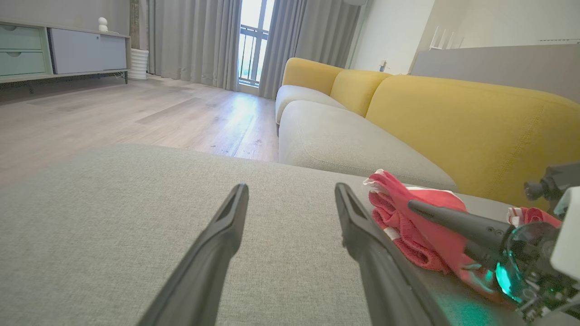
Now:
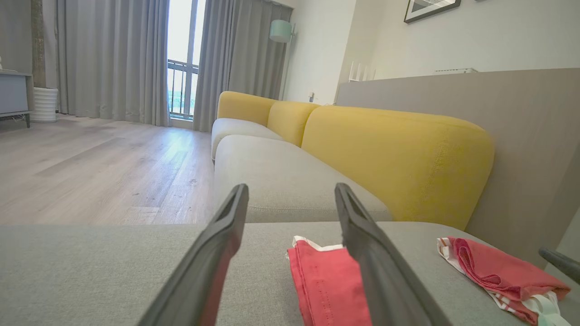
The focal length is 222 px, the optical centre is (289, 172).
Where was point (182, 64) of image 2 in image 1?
[253, 29]
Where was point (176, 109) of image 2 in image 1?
[244, 75]
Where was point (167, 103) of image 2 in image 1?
[237, 68]
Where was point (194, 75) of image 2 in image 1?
[263, 41]
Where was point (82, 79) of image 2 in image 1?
[167, 43]
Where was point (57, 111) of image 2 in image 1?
[147, 71]
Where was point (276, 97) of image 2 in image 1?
[343, 64]
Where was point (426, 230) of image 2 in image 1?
[495, 204]
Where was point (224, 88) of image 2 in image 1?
[291, 55]
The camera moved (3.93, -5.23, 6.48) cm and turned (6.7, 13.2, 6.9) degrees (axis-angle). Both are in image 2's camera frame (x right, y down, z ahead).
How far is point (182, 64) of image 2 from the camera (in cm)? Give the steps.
Match in image 1: (253, 29)
Lens distortion: small
Corrected for the turn = (253, 29) rotated by (-6.7, -13.2, -6.9) degrees = (186, 63)
Parallax in x = 186 − 182 = 4 px, too small to triangulate
Estimated depth ≈ 324.6 cm
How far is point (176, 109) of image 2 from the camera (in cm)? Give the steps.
Match in image 1: (244, 75)
Lens distortion: small
Corrected for the turn = (244, 75) rotated by (-6.7, -13.2, -6.9) degrees = (180, 107)
Parallax in x = 180 − 176 = 4 px, too small to triangulate
Estimated depth ≈ 339.5 cm
